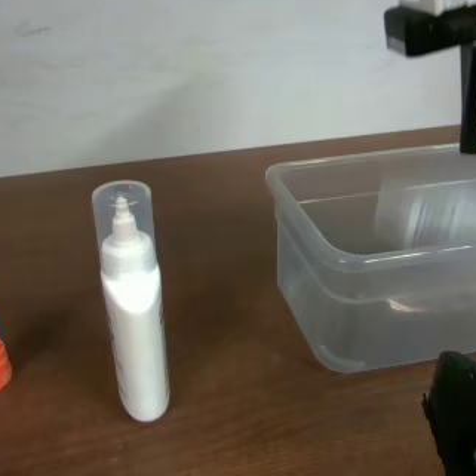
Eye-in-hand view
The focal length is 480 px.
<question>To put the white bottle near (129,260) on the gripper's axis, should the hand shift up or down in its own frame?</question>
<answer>In the gripper's own frame, the vertical direction toward the white bottle near (129,260) is down.</answer>
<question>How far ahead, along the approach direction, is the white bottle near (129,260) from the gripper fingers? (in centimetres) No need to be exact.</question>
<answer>Along where the gripper points, the separation between its tips and the white bottle is 13 cm.</answer>
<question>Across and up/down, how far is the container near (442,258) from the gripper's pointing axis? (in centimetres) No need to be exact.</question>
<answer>The in-plane displacement from the gripper axis to the container near (442,258) amounts to 13 cm right and 7 cm down.</answer>
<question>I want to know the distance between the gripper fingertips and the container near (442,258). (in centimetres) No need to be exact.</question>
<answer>Measured from the fingertips, the container near (442,258) is 22 cm away.</answer>
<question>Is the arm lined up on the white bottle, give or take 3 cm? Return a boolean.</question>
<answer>False</answer>
